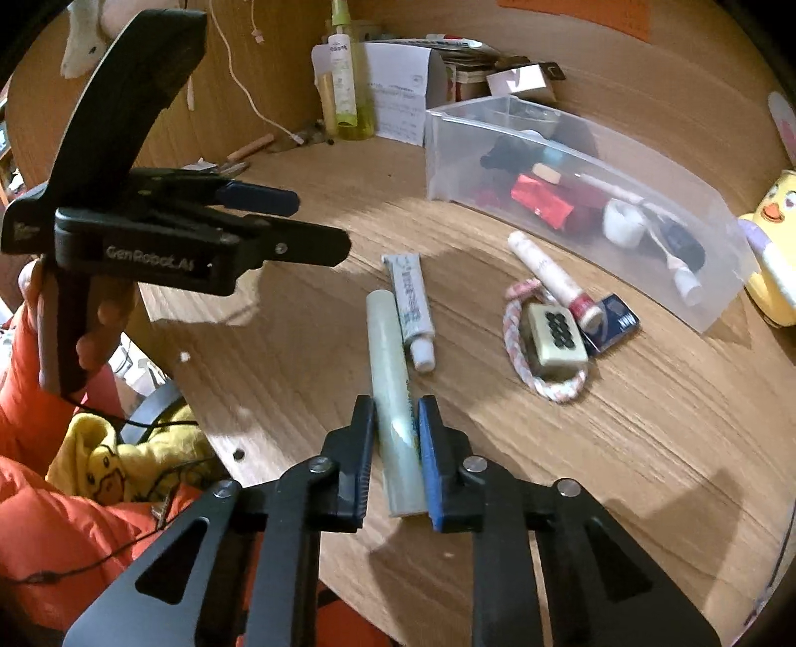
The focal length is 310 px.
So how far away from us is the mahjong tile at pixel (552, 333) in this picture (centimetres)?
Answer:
Roughly 12.9 centimetres.
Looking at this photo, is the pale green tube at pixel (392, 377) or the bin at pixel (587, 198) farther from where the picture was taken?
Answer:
The bin, by depth.
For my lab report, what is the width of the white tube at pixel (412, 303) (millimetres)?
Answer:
Probably around 15 millimetres.
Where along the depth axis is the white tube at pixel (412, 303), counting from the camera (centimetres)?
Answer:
Roughly 14.9 centimetres.
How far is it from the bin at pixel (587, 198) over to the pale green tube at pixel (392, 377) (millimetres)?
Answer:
About 164 millimetres apart.
